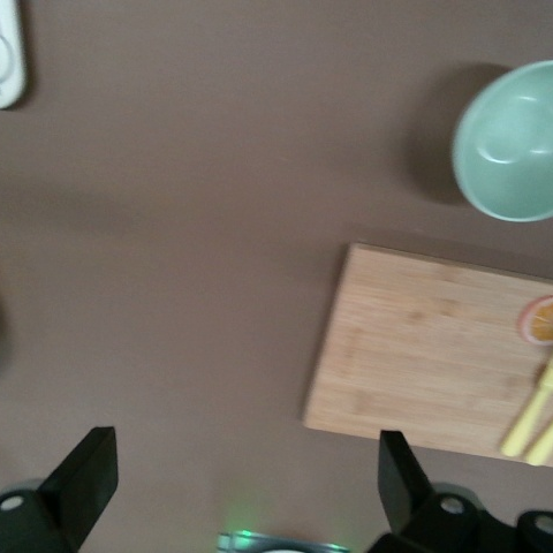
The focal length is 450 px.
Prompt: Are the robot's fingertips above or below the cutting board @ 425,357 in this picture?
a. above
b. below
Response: b. below

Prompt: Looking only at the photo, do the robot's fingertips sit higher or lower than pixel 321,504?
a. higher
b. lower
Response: a. higher

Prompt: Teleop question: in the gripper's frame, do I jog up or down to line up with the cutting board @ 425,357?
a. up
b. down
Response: b. down

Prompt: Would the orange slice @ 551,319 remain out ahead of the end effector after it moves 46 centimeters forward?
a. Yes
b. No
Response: b. No

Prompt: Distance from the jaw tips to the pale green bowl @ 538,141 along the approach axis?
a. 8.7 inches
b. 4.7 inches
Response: a. 8.7 inches

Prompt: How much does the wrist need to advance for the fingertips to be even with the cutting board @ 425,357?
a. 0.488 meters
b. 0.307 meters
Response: b. 0.307 meters

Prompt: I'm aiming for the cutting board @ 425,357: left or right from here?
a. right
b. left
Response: a. right

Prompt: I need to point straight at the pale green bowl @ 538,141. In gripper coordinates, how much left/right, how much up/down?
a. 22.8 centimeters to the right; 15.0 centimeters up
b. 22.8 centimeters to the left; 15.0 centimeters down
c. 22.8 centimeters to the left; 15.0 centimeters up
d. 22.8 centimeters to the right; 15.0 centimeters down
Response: a. 22.8 centimeters to the right; 15.0 centimeters up

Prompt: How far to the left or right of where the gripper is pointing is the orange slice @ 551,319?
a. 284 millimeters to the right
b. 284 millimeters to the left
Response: a. 284 millimeters to the right

